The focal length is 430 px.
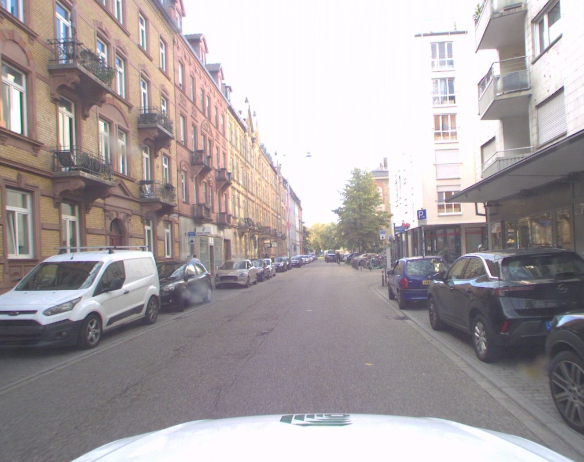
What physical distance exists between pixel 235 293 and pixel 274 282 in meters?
6.81

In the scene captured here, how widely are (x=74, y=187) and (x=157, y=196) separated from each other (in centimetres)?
861

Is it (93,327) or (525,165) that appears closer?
(93,327)

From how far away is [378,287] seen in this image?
18113 mm

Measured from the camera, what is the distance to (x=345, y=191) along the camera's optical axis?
179ft

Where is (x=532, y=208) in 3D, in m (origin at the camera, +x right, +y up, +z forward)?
(8.59, 0.77, 14.92)

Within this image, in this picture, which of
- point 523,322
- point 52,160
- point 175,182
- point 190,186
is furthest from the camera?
point 190,186

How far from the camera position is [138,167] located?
2111cm

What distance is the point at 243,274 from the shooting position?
22.0 m

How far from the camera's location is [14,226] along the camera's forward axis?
13.1m

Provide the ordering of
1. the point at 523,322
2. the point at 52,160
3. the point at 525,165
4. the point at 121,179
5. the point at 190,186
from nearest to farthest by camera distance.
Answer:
the point at 523,322, the point at 525,165, the point at 52,160, the point at 121,179, the point at 190,186

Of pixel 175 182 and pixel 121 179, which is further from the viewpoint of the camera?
pixel 175 182

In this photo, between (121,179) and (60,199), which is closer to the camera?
(60,199)

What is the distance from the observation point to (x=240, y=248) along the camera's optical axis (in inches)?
1718

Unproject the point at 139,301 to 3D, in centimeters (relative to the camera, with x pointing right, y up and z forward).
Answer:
(-347, -162, 987)

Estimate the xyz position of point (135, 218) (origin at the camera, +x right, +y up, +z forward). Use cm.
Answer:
(-732, 55, 2053)

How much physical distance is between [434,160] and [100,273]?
2895 centimetres

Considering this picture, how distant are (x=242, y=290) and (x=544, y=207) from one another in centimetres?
1311

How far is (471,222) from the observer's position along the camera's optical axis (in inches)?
1263

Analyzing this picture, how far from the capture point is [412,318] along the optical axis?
9.78 meters

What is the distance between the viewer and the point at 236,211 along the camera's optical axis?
42.0m

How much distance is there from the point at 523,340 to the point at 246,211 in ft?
142

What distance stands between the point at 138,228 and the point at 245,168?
91.6 feet
